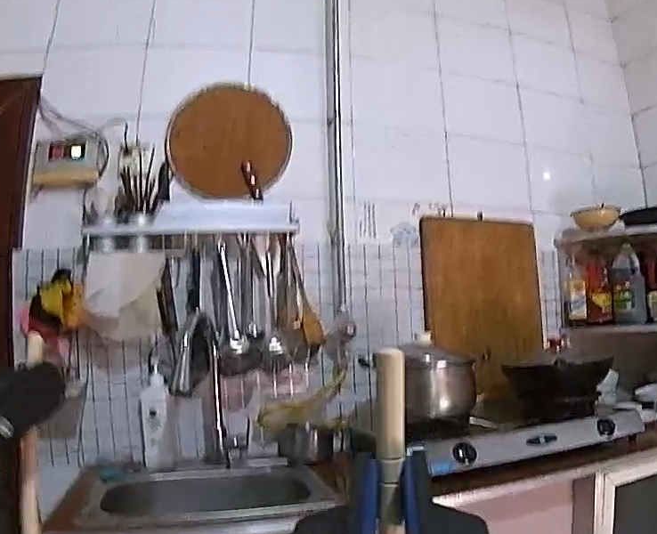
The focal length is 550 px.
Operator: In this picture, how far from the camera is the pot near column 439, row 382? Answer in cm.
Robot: Roughly 121.0 centimeters from the viewpoint.
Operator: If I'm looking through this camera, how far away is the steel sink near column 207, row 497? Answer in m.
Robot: Close to 1.055 meters.
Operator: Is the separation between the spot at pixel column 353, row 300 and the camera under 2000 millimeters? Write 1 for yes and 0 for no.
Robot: 1
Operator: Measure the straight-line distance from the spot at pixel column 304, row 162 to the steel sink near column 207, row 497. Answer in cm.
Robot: I get 99.2 centimeters.
